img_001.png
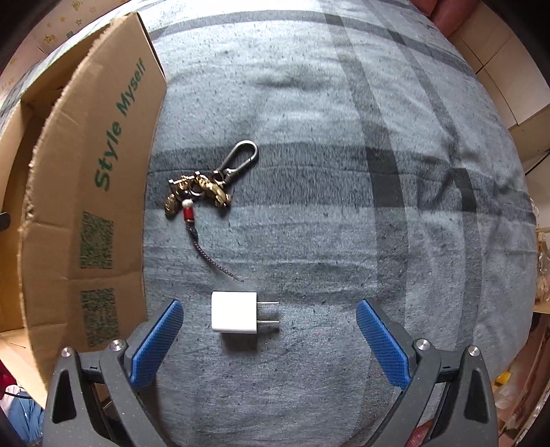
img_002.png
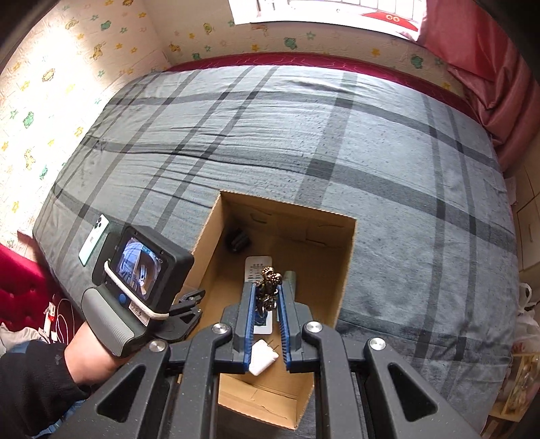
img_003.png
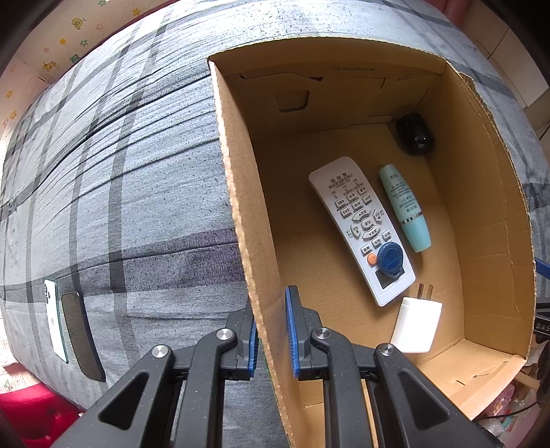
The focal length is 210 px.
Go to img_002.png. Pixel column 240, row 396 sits 22.9 cm from the camera.
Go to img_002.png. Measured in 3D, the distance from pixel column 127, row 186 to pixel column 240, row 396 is 62.4 cm.
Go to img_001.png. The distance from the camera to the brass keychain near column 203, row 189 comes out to 15.3 cm.
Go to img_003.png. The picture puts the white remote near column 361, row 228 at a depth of 16.8 cm.
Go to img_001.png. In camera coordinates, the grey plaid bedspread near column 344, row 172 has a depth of 15.4 cm.
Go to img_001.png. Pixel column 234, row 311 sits 12.3 cm from the camera.
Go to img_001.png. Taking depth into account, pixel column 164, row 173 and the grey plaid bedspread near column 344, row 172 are 14.7 cm apart.
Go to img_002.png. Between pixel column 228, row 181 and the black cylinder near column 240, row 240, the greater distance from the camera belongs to pixel column 228, row 181.
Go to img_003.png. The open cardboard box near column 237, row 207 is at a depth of 8.4 cm.
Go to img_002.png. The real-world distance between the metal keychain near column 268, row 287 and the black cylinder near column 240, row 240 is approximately 25.5 cm.
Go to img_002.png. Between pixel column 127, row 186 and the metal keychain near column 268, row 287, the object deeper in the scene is pixel column 127, row 186.
